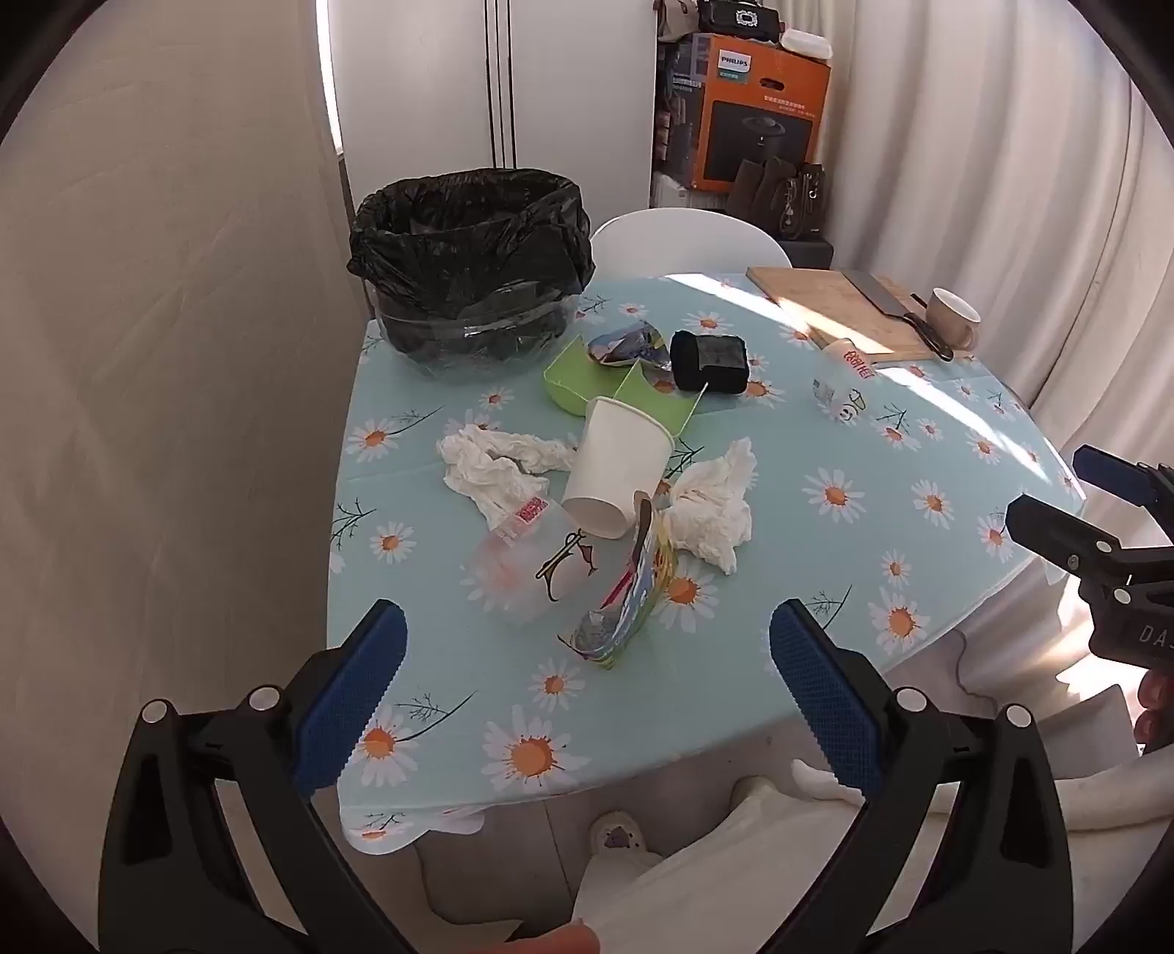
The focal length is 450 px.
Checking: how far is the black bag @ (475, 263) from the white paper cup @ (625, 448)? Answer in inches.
approximately 7.9 inches
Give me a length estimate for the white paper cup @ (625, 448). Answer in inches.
approximately 4.0 inches
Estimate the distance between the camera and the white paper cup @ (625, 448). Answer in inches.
approximately 13.4 inches
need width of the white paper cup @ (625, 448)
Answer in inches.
approximately 2.7 inches
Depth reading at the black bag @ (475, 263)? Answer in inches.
approximately 13.5 inches
